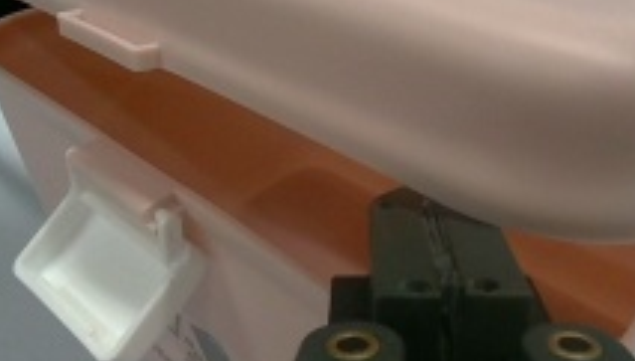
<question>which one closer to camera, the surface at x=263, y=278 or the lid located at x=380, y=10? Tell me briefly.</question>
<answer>The nearer one is the lid located at x=380, y=10.</answer>
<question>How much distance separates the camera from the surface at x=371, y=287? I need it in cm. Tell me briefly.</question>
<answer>Somewhere near 8.0 centimetres.</answer>
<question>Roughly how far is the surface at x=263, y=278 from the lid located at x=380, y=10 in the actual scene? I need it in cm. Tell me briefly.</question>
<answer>~6.7 centimetres</answer>
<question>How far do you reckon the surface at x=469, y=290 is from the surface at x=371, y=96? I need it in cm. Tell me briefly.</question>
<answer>Estimated: 2.7 centimetres.</answer>
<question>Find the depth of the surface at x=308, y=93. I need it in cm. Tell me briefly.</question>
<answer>About 8.8 centimetres from the camera.</answer>
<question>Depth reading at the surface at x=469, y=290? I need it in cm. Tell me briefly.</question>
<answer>Roughly 7.5 centimetres.</answer>
